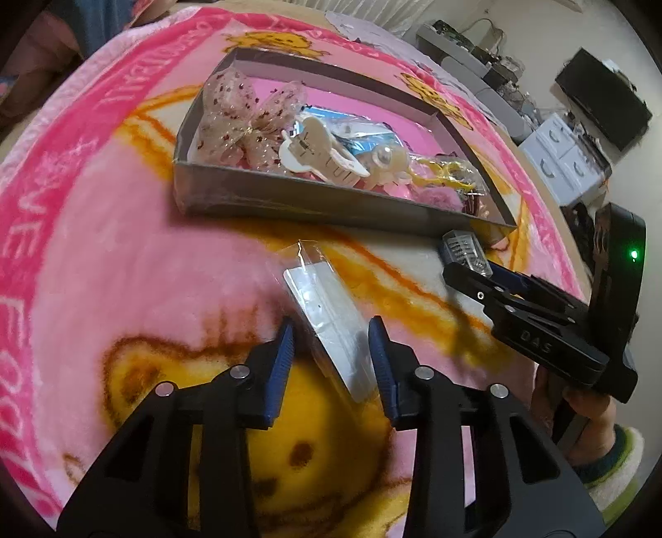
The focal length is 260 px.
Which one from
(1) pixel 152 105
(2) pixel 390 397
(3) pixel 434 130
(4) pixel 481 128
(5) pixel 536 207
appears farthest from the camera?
(4) pixel 481 128

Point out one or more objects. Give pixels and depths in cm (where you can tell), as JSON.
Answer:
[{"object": "pink bear-print blanket", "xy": [103, 256]}, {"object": "grey tray", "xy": [315, 202], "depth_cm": 14.0}, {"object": "dark screen", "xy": [600, 99]}]

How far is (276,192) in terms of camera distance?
128mm

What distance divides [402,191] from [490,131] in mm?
627

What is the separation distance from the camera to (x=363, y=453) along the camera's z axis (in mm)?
100

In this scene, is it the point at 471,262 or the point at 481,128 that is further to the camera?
the point at 481,128

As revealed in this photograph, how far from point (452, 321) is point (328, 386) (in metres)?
0.102

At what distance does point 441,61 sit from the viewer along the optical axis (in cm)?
171.9

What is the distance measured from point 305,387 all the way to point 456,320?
119 mm

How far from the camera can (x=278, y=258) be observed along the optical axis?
13.8 centimetres

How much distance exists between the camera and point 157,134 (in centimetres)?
14.9

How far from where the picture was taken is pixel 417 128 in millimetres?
314

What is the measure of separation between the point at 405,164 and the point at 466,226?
0.073m

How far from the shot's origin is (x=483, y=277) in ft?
0.508

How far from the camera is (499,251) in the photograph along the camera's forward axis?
0.250 meters

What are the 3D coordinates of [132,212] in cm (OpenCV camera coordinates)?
(-11.8, -3.0, 11.6)

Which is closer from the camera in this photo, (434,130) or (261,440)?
(261,440)

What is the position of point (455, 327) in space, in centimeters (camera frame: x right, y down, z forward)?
(8.9, 4.5, 16.2)
